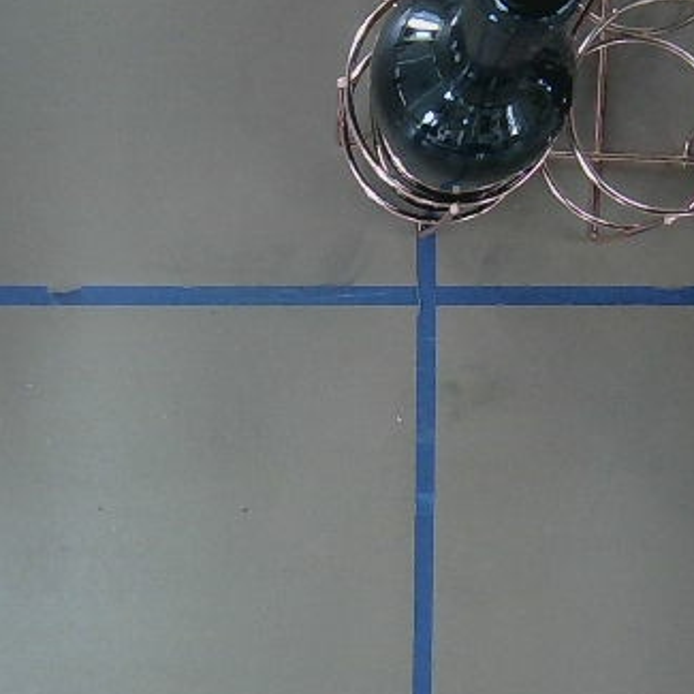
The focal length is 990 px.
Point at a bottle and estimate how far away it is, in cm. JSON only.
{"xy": [472, 56], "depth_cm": 28.9}
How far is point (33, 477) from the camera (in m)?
0.498
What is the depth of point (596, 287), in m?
0.504
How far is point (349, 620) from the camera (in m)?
0.512
